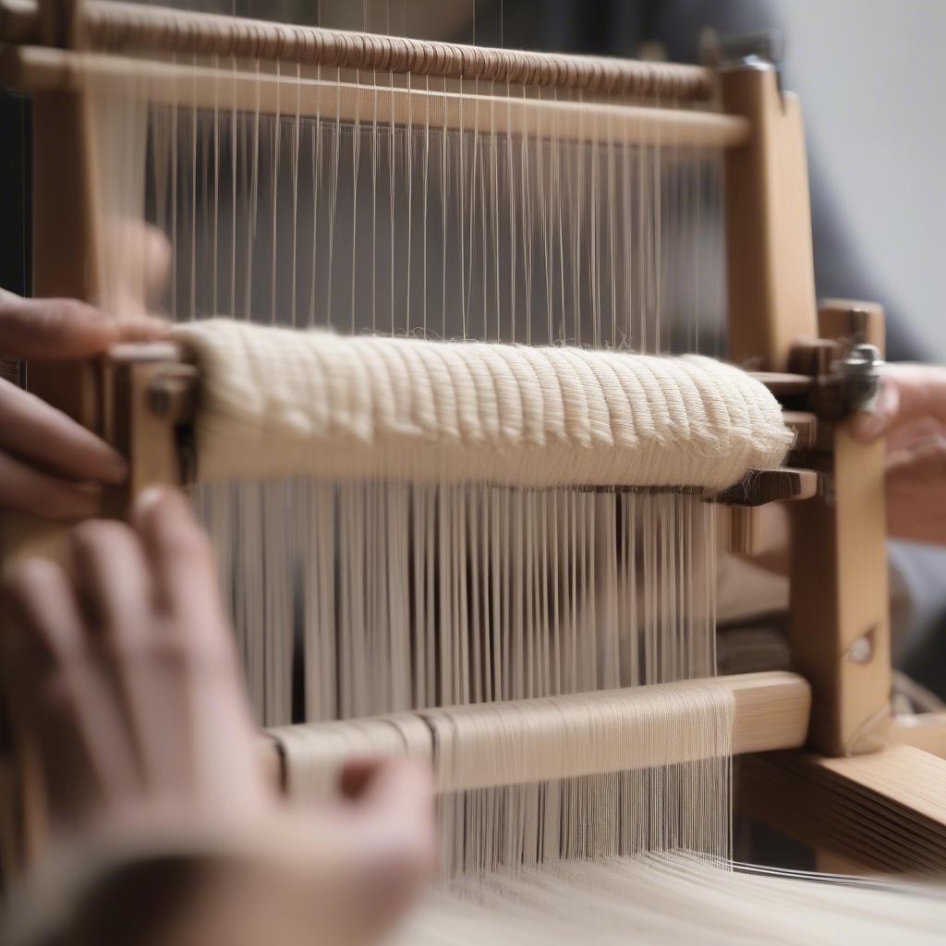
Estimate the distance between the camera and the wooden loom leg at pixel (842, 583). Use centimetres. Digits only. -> 71.4
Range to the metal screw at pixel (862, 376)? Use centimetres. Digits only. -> 69.3
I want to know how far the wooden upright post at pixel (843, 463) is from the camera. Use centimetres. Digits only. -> 71.2
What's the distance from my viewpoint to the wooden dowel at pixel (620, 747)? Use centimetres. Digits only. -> 65.2
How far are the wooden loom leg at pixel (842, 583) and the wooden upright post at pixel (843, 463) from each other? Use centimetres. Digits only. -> 5.4
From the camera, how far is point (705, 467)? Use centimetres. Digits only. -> 64.9
